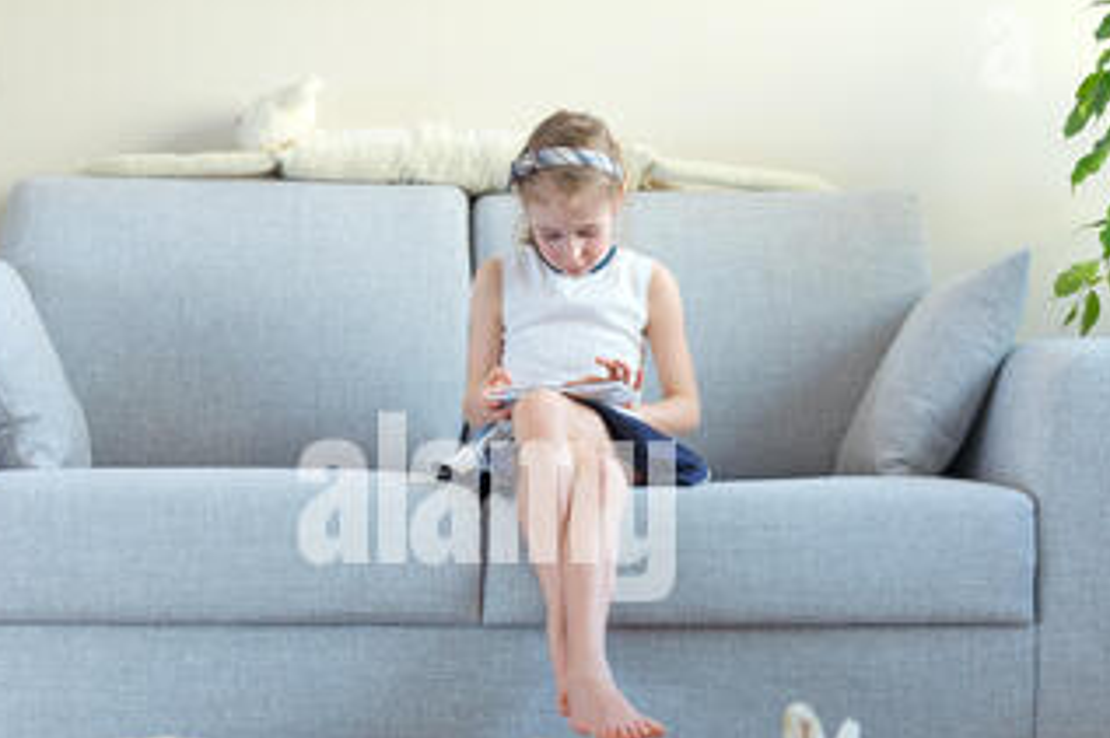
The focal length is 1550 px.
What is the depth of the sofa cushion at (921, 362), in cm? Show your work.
Edge pixels: (1019, 251), (905, 475)
Actual span ~ 37.8 cm
Apparent span = sqrt((1019 - 905)**2 + (475 - 251)**2) = 251 px
Depth = focal length * actual span / apparent span = 1550 * 37.8 / 251 = 233.4 cm
